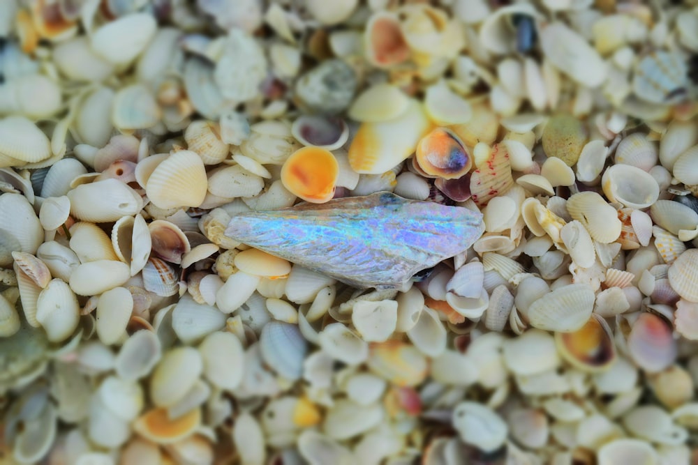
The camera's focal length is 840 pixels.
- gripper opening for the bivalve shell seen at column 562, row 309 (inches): 0.3
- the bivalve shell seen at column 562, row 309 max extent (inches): 0.5
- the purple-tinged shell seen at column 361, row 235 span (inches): 2.0
